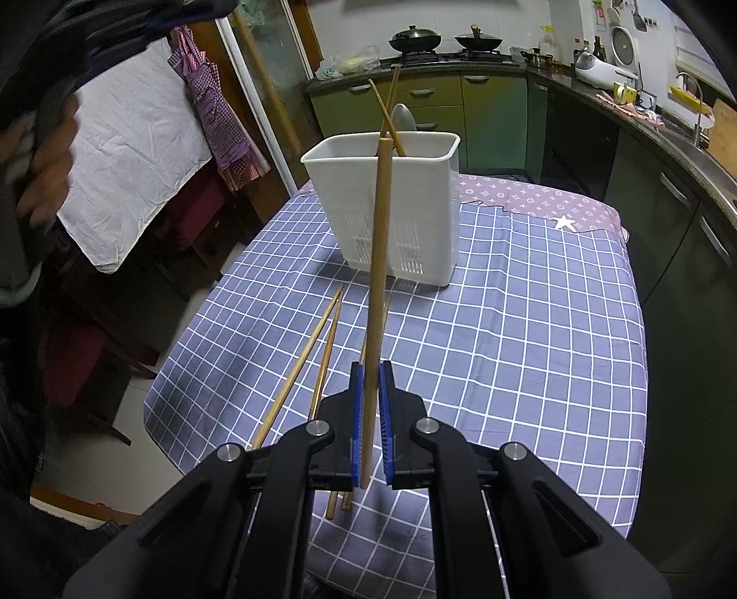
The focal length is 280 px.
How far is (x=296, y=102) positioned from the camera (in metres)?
1.25

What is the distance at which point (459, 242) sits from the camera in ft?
1.15

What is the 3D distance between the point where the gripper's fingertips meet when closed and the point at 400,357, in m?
0.15

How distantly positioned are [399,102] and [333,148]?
1.44 m

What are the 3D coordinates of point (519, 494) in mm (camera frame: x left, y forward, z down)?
(-38, 50, 47)

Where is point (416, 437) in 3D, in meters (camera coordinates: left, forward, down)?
(-0.015, 0.077, 0.039)

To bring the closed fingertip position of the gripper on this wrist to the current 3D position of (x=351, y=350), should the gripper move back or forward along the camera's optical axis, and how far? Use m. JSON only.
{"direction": "forward", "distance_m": 0.161}

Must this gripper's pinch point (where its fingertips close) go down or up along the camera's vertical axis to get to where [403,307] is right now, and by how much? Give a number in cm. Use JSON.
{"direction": "up", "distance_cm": 3.3}

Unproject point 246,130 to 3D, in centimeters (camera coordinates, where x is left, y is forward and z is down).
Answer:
(53.5, 101.3, -77.6)

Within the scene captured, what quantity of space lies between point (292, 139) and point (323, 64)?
0.74 meters

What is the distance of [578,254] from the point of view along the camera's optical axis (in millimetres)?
293

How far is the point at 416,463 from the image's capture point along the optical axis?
0.07m

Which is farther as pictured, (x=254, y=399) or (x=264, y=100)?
(x=264, y=100)

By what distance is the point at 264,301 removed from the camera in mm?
366

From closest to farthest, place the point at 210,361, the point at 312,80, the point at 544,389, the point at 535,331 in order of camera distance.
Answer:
the point at 544,389 < the point at 535,331 < the point at 210,361 < the point at 312,80

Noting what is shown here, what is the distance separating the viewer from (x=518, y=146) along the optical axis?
1.39 metres

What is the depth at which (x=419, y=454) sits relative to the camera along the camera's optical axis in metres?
0.07

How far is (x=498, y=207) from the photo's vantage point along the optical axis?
1.236ft

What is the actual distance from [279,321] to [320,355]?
8.0 cm

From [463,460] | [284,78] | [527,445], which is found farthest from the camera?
[284,78]

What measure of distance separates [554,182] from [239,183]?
5.270ft

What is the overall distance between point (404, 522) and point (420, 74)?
68.66 inches

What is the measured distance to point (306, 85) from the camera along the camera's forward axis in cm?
133.1

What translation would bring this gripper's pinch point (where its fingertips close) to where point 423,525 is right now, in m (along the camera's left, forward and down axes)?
(-0.045, 0.045, 0.141)

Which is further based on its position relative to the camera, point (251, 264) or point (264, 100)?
point (264, 100)

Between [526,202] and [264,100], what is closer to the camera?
[526,202]

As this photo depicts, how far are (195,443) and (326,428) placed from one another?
28.4 cm
